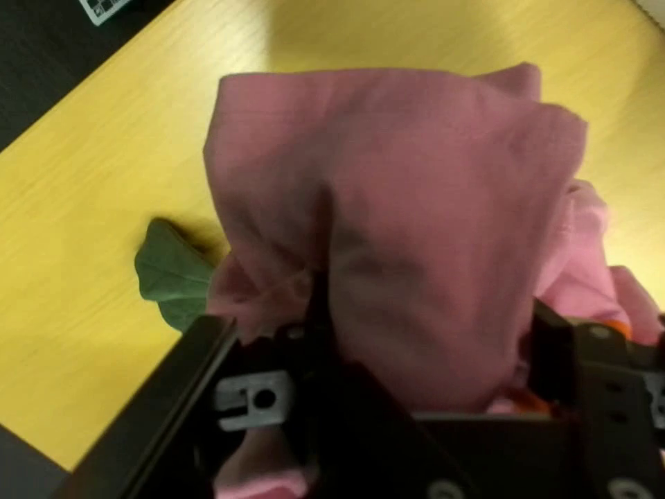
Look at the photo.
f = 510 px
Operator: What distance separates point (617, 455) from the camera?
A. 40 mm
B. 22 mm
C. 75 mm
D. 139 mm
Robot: C
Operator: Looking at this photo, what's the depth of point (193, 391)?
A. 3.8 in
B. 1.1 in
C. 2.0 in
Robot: A
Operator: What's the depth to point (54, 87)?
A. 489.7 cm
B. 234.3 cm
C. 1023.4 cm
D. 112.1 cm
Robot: D
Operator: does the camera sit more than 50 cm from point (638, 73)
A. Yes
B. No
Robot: B
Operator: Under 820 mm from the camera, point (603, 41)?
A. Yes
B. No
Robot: A
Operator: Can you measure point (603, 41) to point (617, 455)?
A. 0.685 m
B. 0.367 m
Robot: B
